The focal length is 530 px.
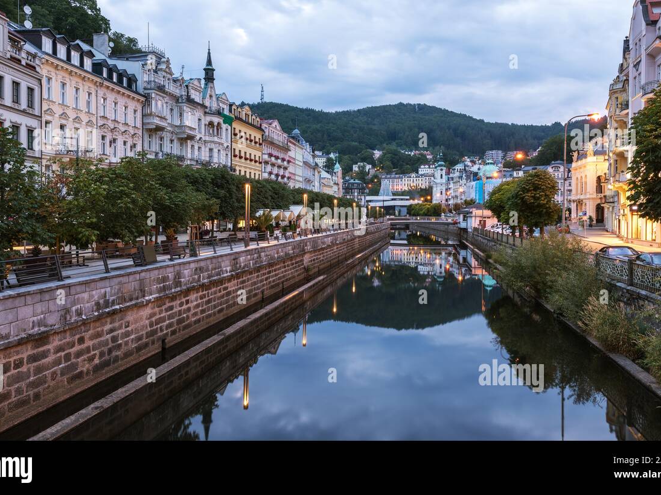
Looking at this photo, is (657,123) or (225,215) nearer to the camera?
(657,123)

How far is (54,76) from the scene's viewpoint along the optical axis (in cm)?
3450

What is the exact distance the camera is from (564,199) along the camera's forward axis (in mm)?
34515

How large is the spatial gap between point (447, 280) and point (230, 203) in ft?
63.4

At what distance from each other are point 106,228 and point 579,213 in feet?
233

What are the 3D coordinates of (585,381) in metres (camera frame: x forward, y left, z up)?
(16.29, -7.83, -4.12)

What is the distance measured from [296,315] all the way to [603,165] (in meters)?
54.0

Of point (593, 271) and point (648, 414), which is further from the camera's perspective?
point (593, 271)

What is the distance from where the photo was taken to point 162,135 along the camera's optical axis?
47641 millimetres

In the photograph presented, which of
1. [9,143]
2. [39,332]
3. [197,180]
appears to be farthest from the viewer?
[197,180]

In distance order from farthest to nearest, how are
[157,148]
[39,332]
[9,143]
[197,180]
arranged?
[157,148] → [197,180] → [9,143] → [39,332]

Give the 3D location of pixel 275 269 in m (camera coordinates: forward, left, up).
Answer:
(32.74, 3.38, -1.38)

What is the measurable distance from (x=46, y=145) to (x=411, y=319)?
82.8ft

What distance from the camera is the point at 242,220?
51.3 metres

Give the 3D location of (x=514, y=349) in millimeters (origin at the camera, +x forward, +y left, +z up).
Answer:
(21306, -7378, -4126)

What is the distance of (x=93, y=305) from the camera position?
14432 mm

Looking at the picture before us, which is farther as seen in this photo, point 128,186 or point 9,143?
point 128,186

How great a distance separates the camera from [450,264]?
5934 centimetres

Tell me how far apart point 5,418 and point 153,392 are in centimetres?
390

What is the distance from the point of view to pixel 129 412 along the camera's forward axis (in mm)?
13002

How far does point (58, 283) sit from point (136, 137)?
33.0 meters

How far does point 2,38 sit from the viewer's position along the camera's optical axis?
29.3 metres

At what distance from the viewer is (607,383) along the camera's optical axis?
15.7 m
